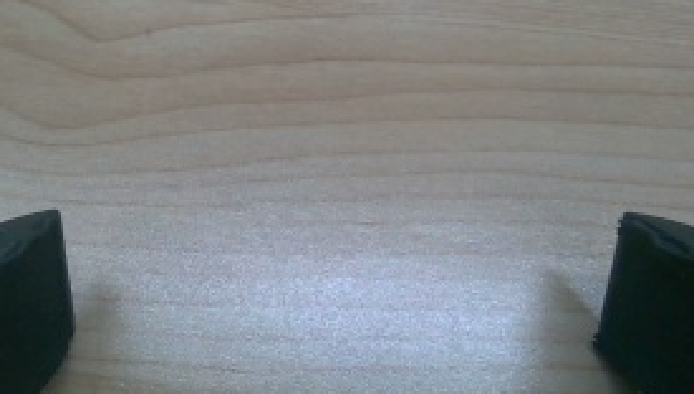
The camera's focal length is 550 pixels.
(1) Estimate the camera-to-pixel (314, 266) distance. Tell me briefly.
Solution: The camera sees pixel (314, 266) at a depth of 10.4 centimetres.
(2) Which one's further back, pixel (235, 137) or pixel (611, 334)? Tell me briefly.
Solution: Out of pixel (235, 137) and pixel (611, 334), the one further from the camera is pixel (235, 137).
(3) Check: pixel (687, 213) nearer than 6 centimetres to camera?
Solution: No
